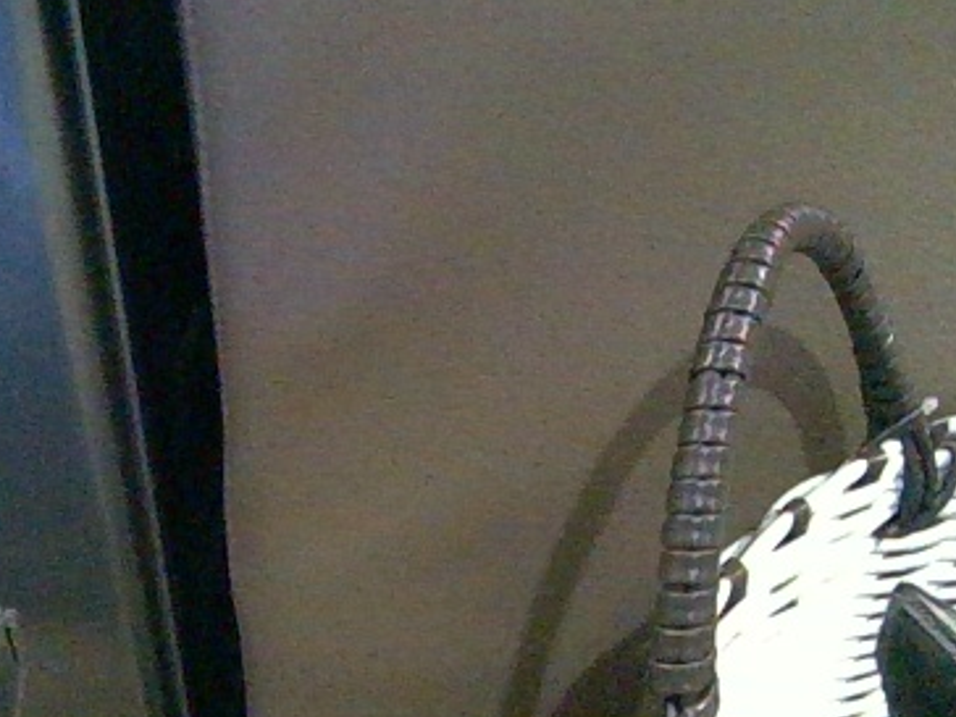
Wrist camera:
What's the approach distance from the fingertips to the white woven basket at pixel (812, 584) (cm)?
about 14.2 centimetres
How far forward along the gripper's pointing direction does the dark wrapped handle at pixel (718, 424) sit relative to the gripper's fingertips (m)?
about 0.097 metres
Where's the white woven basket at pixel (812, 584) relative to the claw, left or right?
right
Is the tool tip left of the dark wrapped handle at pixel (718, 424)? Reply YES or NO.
YES
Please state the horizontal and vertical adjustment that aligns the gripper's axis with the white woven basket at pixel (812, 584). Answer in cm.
12.0 centimetres to the right and 11.8 centimetres down
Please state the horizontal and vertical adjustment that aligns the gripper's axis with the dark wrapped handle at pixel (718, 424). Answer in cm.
6.6 centimetres to the right and 3.9 centimetres down
